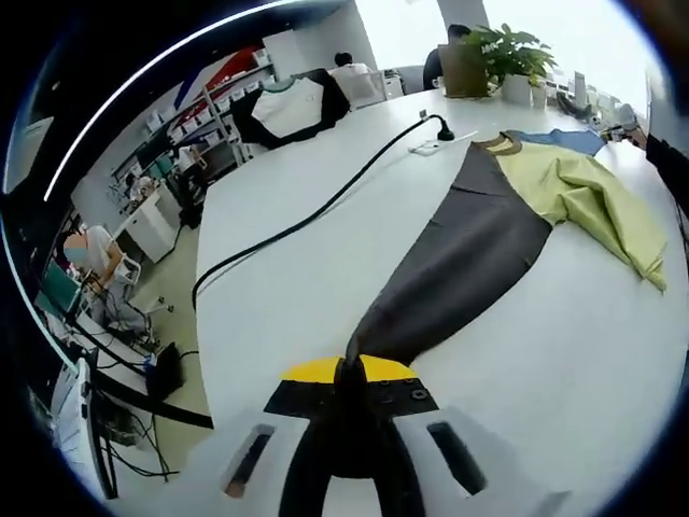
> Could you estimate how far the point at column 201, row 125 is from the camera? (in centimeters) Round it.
315 cm
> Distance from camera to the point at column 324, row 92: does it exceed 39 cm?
yes
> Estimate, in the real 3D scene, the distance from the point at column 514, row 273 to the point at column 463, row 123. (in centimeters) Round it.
47 cm
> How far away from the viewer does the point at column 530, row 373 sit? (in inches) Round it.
4 in
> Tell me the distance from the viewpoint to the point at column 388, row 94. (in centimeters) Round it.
217 cm
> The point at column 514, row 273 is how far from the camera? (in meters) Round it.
0.17 m
